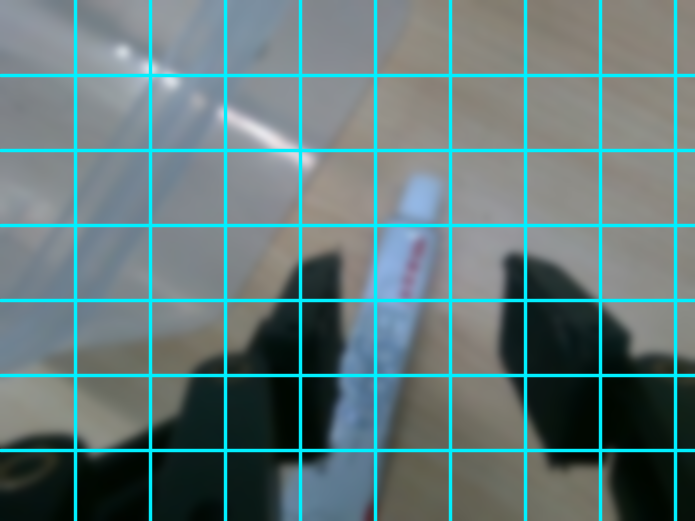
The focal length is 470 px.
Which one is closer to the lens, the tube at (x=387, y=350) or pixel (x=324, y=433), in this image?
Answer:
pixel (x=324, y=433)
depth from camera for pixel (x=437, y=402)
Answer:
169mm
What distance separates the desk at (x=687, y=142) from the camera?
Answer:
167mm
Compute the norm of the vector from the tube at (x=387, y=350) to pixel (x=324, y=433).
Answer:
80mm
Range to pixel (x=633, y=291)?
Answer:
164mm
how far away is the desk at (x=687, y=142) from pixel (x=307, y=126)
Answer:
144mm
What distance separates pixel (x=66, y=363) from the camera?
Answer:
187mm
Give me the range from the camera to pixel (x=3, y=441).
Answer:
186mm
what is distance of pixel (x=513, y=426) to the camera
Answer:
165mm
